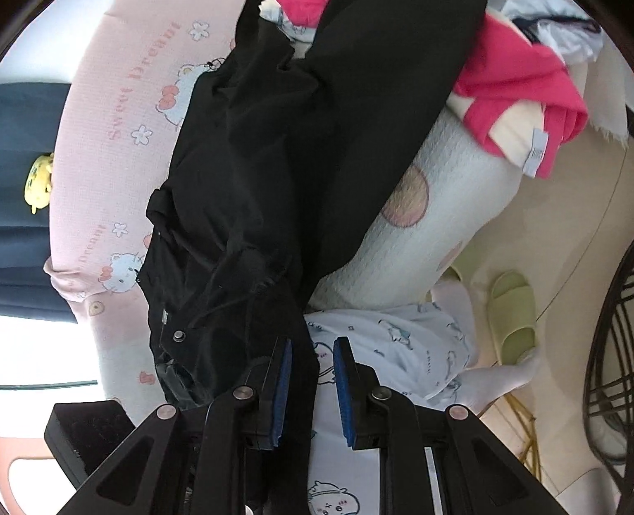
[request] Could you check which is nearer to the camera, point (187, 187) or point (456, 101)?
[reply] point (456, 101)
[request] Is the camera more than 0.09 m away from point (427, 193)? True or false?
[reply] true
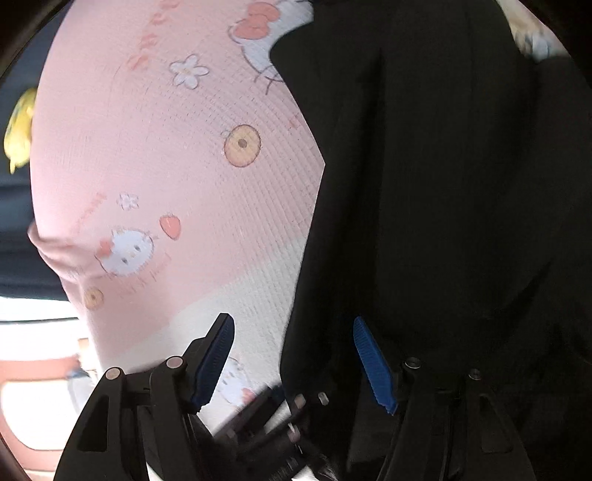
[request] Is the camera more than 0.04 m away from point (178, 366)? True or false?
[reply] true
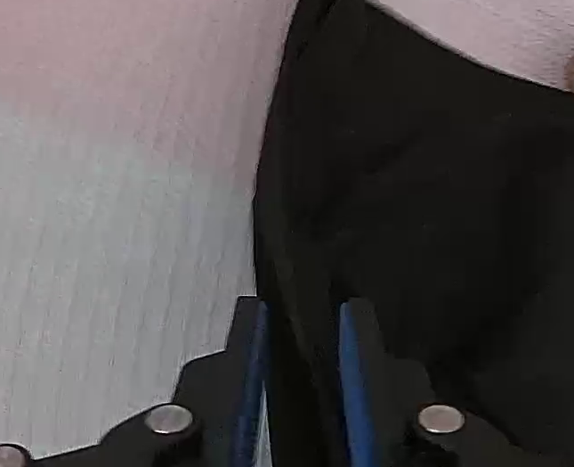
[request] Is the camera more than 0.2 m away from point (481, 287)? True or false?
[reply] true
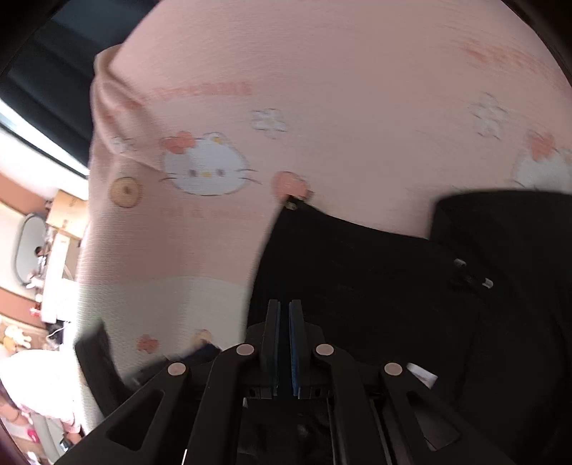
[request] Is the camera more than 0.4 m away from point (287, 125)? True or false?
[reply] false
